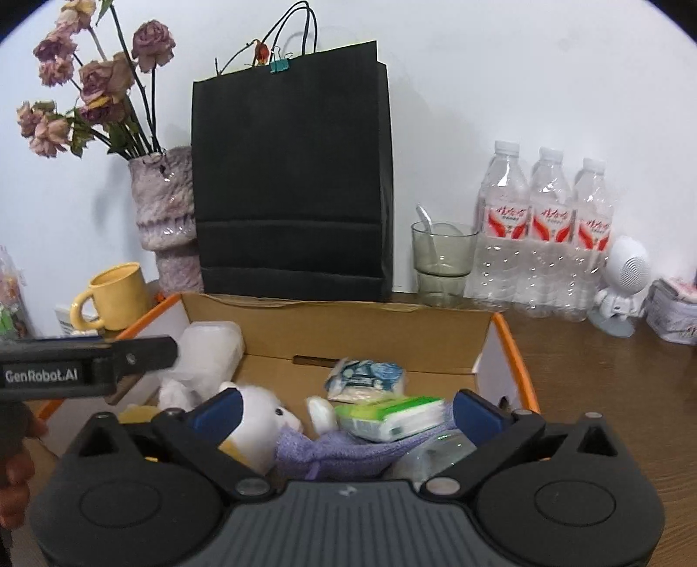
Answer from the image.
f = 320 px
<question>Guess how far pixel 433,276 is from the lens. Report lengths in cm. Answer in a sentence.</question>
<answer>Seen from the camera, pixel 433,276 lies at a depth of 40 centimeters.</answer>
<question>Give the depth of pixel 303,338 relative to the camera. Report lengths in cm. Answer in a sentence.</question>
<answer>Relative to the camera, pixel 303,338 sits at a depth of 32 centimeters.</answer>
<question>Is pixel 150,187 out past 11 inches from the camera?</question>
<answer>yes</answer>
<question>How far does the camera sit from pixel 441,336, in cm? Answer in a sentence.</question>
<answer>Pixel 441,336 lies at roughly 29 centimeters from the camera.</answer>
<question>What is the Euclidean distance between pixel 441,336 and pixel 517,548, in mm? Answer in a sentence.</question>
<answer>The distance from pixel 441,336 to pixel 517,548 is 259 millimeters.</answer>
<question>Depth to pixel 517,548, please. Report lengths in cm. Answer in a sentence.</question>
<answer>Pixel 517,548 is at a depth of 4 centimeters.</answer>
